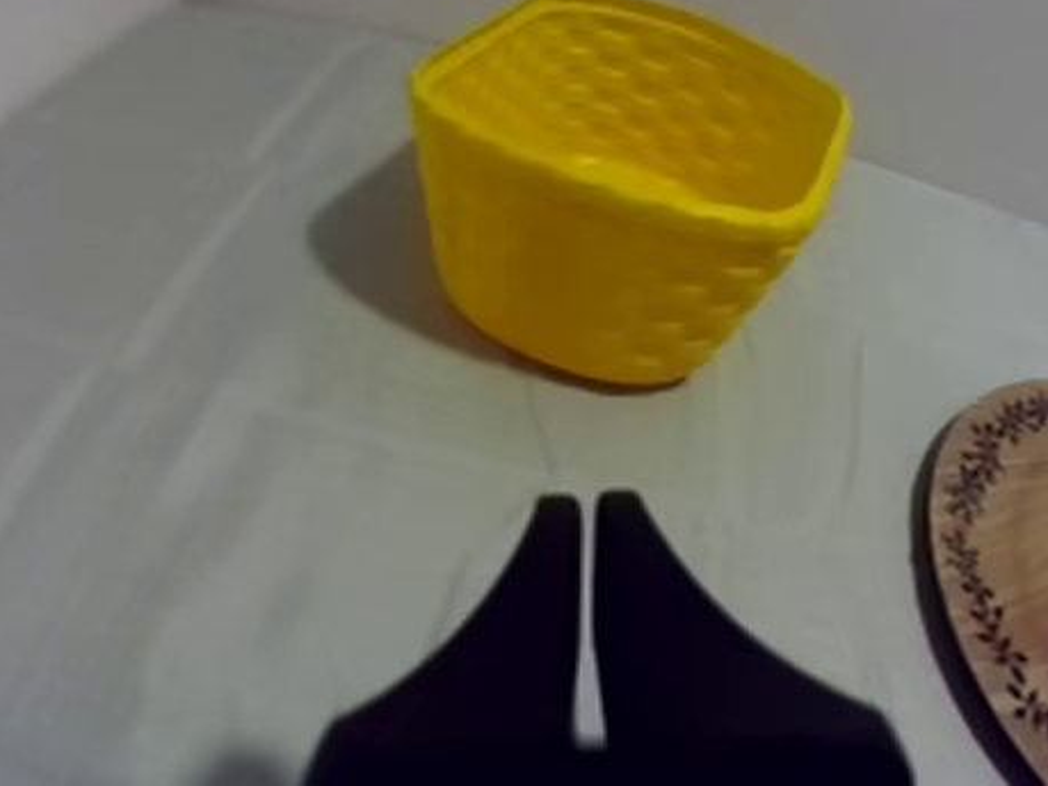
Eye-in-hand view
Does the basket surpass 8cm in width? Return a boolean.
True
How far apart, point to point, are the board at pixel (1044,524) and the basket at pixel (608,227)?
Going straight from the board to the basket covers 27.3cm.
